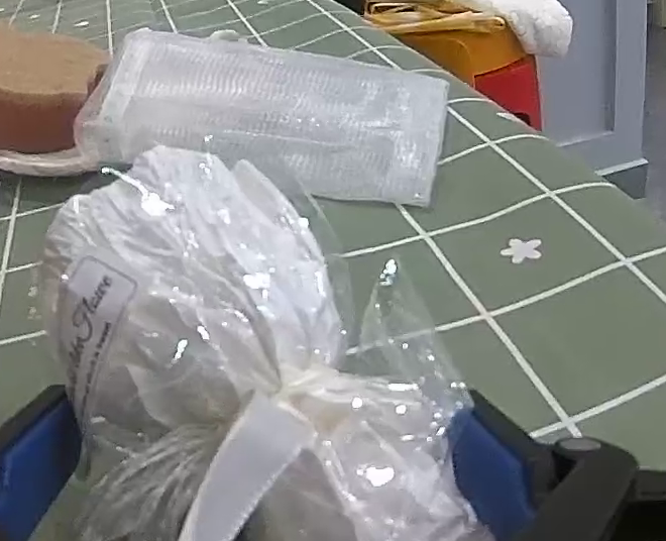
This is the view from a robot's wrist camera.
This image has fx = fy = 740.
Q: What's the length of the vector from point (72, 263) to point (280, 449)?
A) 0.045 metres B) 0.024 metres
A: A
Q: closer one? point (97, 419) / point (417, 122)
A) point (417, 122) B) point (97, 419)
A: B
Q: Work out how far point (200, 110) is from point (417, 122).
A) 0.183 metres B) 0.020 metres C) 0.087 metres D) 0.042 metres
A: C
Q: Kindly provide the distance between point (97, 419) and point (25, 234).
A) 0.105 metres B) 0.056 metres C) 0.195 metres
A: C
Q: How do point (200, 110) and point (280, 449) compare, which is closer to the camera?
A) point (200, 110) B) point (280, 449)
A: B
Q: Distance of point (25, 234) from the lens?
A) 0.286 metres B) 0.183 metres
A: A
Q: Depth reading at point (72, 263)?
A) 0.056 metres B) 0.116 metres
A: B
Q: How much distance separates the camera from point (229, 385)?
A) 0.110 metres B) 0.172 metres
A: A
